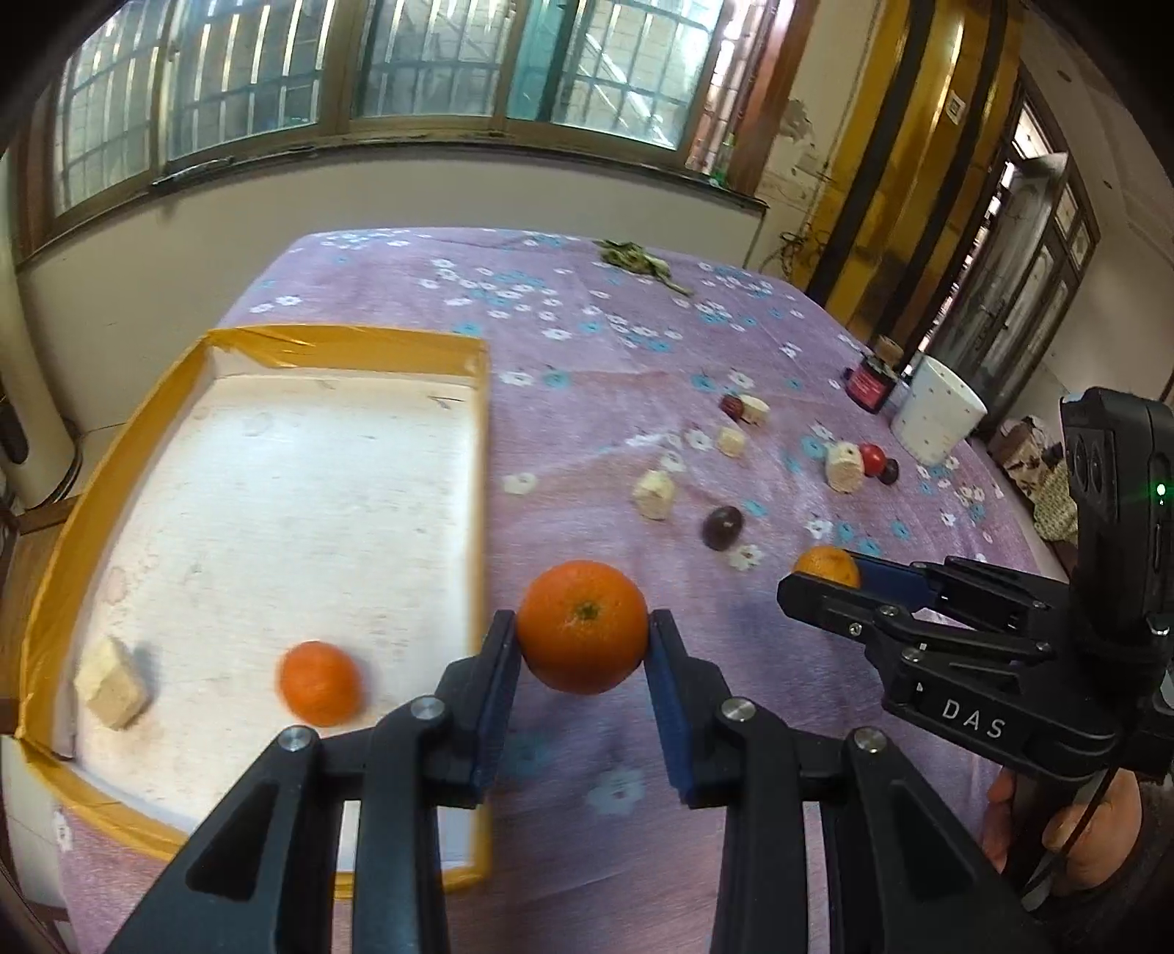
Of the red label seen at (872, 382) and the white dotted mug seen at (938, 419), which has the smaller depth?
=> The white dotted mug is nearer the lens.
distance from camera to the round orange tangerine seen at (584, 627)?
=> 102 millimeters.
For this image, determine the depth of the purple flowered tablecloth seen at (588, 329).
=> I'd say 413 millimeters.
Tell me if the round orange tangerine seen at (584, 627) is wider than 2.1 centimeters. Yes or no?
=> Yes
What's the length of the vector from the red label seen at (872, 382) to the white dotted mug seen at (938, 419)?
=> 95 millimeters
